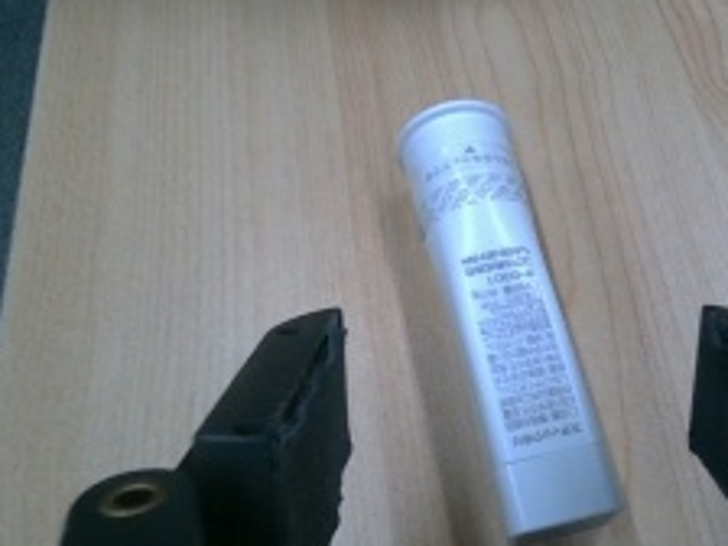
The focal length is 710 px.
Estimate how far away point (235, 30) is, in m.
0.200
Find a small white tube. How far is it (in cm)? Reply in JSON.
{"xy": [550, 453], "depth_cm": 11.9}
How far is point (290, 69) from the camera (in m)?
0.192
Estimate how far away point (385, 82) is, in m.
0.188
